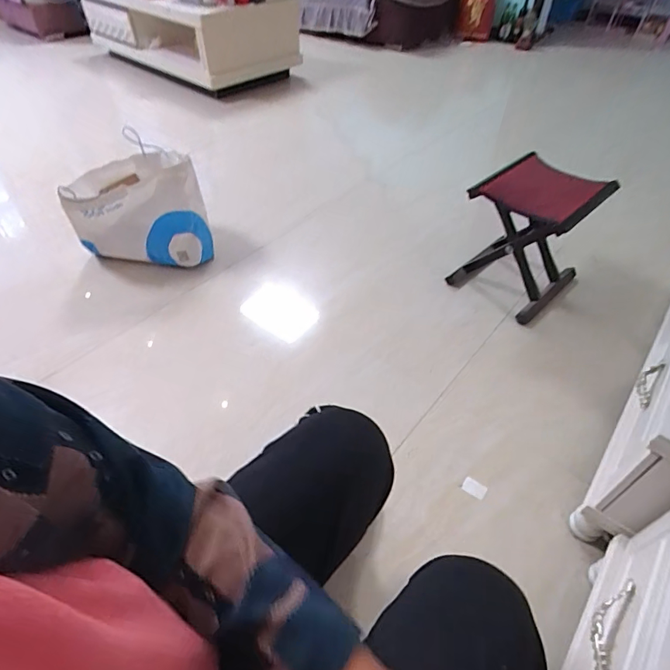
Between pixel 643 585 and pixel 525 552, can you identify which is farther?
pixel 525 552

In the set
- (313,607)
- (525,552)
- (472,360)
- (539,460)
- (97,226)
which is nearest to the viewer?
(313,607)

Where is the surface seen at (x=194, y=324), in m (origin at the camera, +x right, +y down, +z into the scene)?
(-0.501, -0.036, 1.562)

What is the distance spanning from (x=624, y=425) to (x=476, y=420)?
29.3 cm

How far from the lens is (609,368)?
1155 mm

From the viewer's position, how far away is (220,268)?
4.886ft

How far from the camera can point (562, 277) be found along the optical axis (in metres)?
1.351

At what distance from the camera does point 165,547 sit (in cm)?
30.4

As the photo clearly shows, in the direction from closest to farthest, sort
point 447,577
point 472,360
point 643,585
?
point 447,577 < point 643,585 < point 472,360

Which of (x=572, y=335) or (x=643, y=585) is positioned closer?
(x=643, y=585)

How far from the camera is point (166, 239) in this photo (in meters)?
1.391

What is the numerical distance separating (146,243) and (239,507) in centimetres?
124.6

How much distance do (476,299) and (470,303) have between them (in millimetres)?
28

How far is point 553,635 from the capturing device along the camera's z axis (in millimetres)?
748

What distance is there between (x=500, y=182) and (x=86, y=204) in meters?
1.188

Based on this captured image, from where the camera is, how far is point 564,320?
127.6cm

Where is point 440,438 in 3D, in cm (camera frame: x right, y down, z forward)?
(24.2, 23.8, 100.6)

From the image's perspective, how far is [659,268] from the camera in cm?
150.2

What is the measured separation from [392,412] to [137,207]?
39.00 inches

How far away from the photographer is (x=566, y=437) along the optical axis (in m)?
1.003

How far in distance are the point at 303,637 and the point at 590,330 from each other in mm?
1246

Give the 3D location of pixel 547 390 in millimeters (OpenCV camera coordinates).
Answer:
(541, 142, 1115)
